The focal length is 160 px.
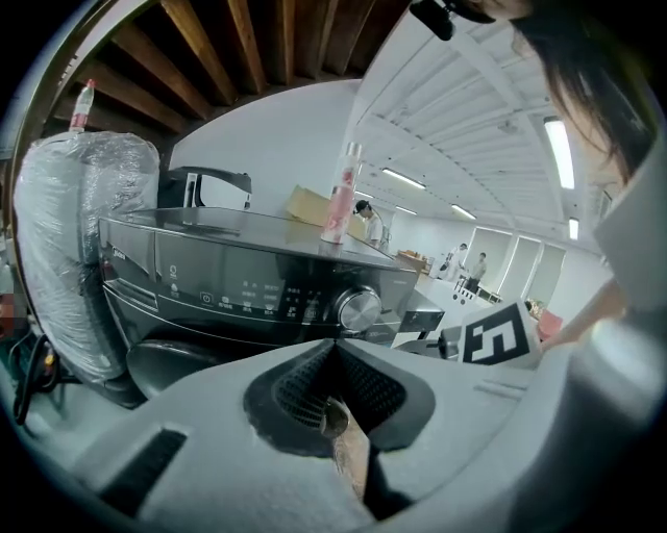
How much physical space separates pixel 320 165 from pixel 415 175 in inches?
120.85

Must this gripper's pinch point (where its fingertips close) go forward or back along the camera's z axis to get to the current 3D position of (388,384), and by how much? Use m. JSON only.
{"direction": "back", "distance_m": 0.049}

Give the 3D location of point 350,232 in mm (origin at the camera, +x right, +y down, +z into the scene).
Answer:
(112, -193, 1008)

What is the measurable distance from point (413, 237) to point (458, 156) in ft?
12.413

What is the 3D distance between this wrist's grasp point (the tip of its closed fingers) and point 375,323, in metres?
0.141

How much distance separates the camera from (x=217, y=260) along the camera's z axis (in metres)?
0.158

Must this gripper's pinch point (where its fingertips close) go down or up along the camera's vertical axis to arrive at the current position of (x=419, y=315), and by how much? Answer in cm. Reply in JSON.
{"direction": "down", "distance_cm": 24.8}

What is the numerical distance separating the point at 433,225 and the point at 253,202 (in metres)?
5.994

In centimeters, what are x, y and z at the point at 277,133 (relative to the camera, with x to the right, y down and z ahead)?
(-52.2, -121.0, 119.0)

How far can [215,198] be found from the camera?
2.785 feet

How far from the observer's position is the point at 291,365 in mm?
74

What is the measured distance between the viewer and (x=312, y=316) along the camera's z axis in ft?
0.658

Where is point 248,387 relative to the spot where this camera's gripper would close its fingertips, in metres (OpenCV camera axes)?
(-0.045, 0.001, -0.057)

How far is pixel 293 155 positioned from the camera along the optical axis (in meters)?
1.310

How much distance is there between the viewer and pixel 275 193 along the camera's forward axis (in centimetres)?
138.8

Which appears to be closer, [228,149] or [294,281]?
[294,281]

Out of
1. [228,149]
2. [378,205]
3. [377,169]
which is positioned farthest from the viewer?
[378,205]

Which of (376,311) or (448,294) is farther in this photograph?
(448,294)

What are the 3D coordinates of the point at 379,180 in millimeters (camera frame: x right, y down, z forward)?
(1404, -2477, 4350)

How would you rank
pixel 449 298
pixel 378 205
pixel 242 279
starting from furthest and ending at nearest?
pixel 378 205, pixel 449 298, pixel 242 279

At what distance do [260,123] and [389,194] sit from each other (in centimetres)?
486.2

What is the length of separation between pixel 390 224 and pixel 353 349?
6212mm

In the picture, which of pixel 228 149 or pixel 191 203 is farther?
pixel 228 149

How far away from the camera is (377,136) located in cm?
229.8

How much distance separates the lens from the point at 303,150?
1319mm

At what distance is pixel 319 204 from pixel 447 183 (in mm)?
3794

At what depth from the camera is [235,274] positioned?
0.166m
